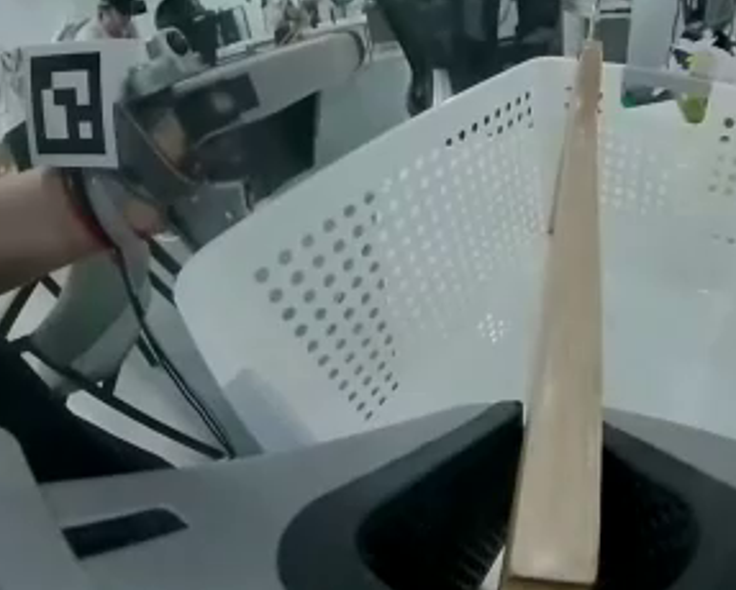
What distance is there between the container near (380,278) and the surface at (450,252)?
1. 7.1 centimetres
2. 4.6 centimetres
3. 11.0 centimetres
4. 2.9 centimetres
1. 7.1 centimetres
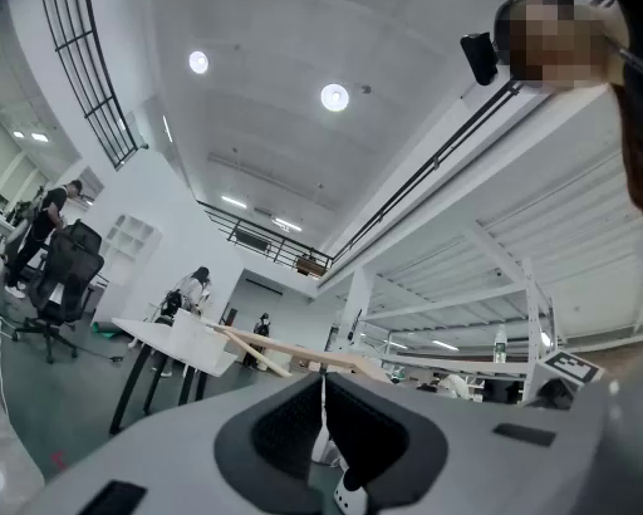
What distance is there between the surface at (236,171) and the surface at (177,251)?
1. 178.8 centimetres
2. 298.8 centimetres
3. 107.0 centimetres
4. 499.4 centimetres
4. 499.4 centimetres
